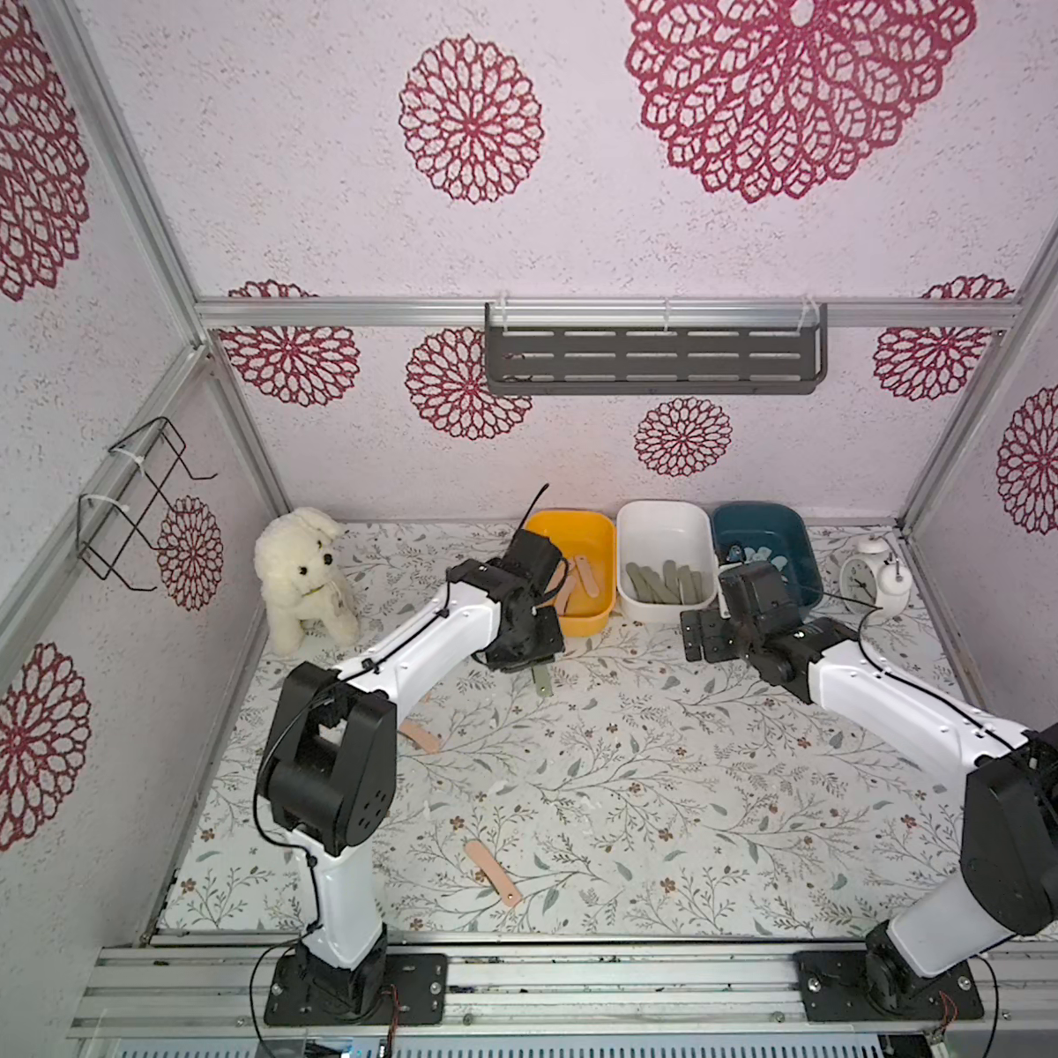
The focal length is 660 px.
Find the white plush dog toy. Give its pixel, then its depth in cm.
(304, 593), 96.3 cm
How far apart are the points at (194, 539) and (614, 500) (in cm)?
70.5
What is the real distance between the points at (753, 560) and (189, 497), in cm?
80.8
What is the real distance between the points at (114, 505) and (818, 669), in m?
0.789
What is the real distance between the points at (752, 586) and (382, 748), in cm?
40.2
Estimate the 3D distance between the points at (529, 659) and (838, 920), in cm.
49.9
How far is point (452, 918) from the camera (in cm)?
81.1
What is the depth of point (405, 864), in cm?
85.0
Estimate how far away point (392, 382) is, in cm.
105.3
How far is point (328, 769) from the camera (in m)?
0.516
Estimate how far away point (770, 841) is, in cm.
86.9
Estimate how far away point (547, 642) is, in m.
0.836
